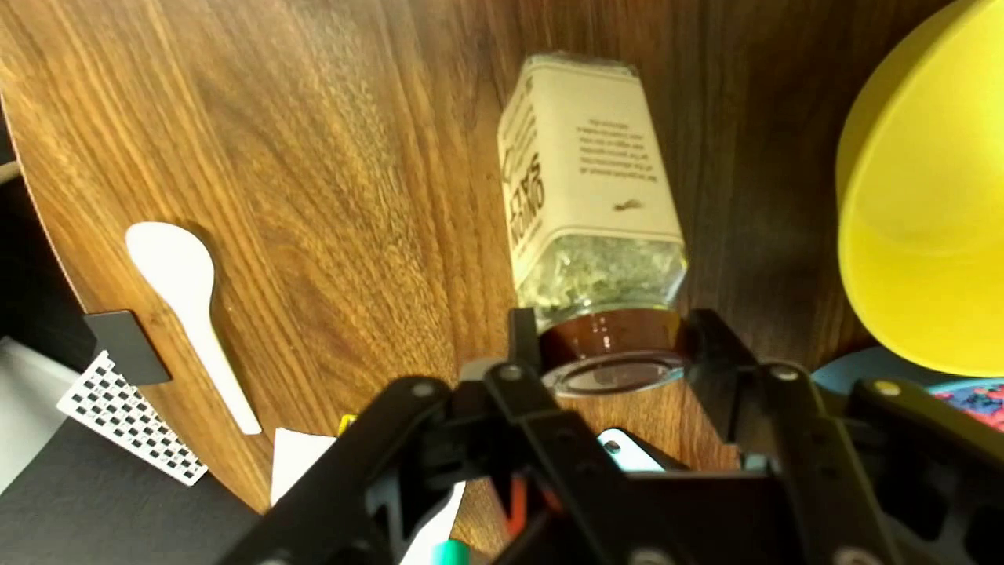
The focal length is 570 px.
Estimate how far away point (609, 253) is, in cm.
15.5
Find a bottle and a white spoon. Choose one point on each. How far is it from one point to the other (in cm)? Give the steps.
Bottle: at (598, 256), depth ~ 15.4 cm
White spoon: at (169, 253), depth ~ 27.9 cm
Difference across the image ~ 18.8 cm
Depth difference = 27.9 - 15.4 = 12.5 cm
Distance = sqrt(difference across the image**2 + depth difference**2) = sqrt(18.8**2 + 12.5**2) = 22.6 cm
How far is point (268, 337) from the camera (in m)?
0.317
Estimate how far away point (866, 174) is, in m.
0.262
